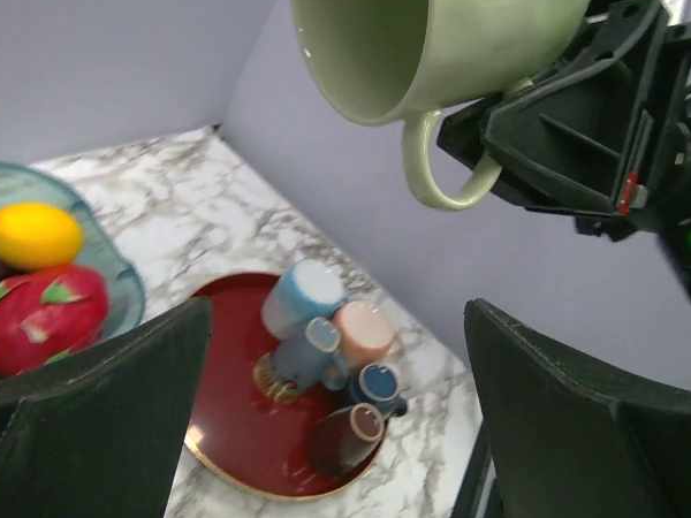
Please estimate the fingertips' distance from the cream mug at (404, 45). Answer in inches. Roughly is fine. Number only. 5
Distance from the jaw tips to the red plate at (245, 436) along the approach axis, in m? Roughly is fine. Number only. 0.08
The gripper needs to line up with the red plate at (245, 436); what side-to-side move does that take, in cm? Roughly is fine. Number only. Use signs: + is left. 11
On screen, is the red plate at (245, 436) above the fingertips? no
